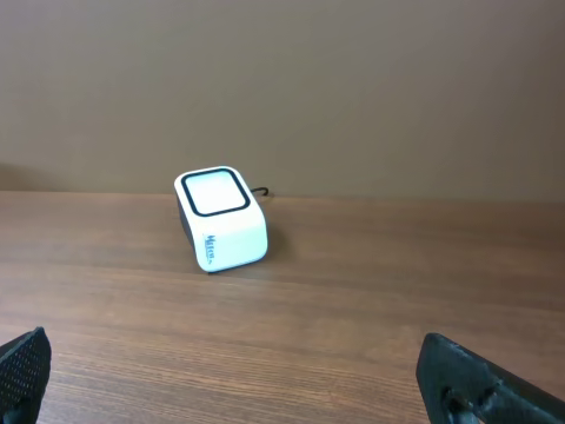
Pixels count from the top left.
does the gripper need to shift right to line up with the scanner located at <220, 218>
no
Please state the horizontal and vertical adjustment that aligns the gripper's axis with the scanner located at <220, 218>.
left: 0.7 in / down: 4.8 in
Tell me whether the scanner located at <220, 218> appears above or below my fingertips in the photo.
above
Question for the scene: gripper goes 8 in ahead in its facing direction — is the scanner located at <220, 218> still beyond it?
yes
